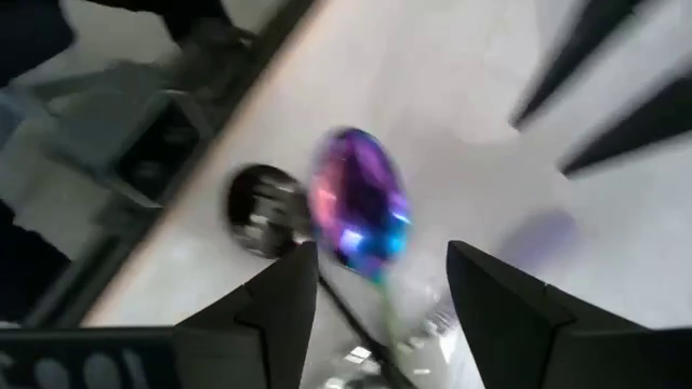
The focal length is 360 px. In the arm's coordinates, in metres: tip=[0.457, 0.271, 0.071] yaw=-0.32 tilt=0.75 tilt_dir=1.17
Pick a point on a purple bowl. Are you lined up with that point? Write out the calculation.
Purple bowl: pixel (360, 205)
Where the gripper would land if it went straight down: (377, 265)
Error right in the picture ≈ -0.007 m
Error up in the picture ≈ 0.019 m
Picture right, in the arm's axes = (cos(yaw), sin(yaw)) = (cos(-0.32), sin(-0.32)) = (0.949, -0.315)
Picture up, in the arm's axes = (-sin(yaw), cos(yaw)) = (0.315, 0.949)
Move = error right × picture right + error up × picture up = -0.007 × (0.949, -0.315) + 0.019 × (0.315, 0.949) = (-0.001, 0.020) m
Goal = tip + move = (0.457, 0.271) + (-0.001, 0.020) = (0.456, 0.291) m
Length of the move = √((-0.001)² + 0.020²) = 0.02002 m
Lined up (within 0.02 m)? 0.02002 ≥ 0.02, so no
